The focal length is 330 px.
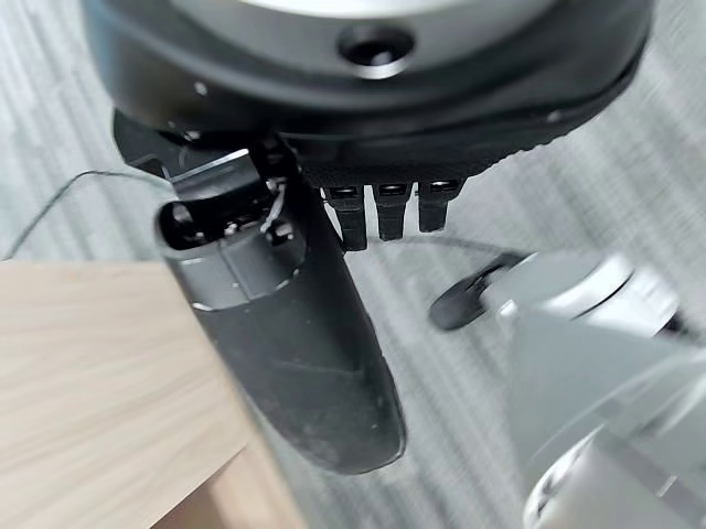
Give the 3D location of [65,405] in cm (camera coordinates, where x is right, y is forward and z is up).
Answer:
(-32.4, 37.5, -14.6)

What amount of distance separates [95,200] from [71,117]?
0.201 m

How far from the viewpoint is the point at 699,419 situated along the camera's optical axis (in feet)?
0.416

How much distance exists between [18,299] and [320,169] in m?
0.497

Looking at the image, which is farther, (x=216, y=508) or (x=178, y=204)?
(x=216, y=508)

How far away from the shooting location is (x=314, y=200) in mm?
78

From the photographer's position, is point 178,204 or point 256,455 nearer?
point 178,204

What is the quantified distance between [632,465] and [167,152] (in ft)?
0.615

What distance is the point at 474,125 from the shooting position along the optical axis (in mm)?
56

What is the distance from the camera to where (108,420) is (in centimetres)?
40.8

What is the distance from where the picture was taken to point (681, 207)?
0.487m

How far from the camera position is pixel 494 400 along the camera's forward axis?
1.845 feet

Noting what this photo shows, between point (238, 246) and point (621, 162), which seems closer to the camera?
point (238, 246)

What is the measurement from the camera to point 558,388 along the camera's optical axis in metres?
0.178

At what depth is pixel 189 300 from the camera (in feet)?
0.243

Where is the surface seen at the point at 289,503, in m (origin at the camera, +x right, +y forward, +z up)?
(-0.117, 0.620, -0.423)

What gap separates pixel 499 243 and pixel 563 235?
9.3 cm
